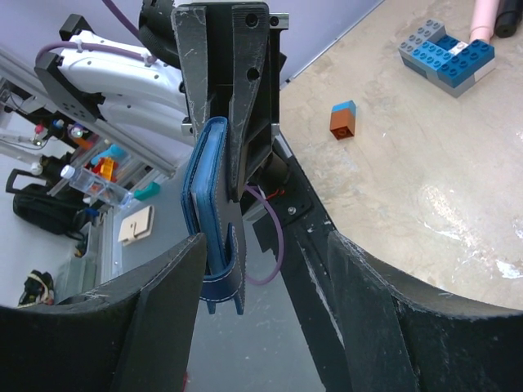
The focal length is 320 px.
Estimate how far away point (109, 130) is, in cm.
71.2
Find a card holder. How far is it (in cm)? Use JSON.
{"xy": [211, 214], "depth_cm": 14.8}
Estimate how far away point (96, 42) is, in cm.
39.1
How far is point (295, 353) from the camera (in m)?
0.44
